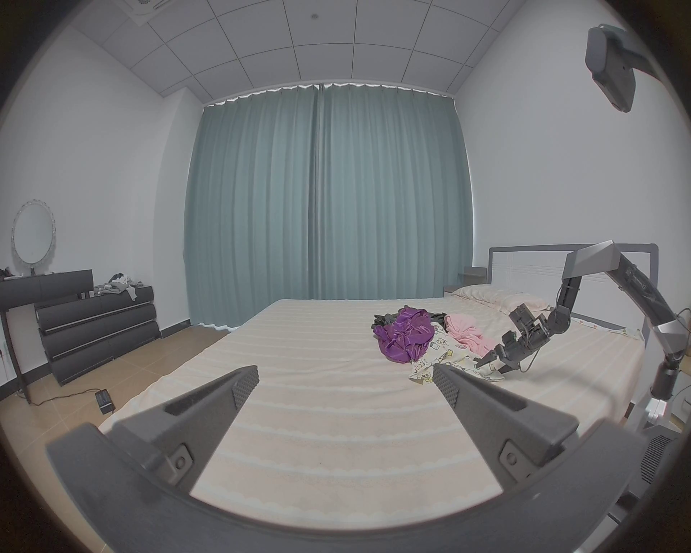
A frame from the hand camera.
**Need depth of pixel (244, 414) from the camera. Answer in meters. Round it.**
0.31m

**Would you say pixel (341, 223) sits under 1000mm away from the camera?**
no

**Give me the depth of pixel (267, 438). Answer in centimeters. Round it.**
26cm

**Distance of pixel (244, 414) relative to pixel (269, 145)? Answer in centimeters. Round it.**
226cm

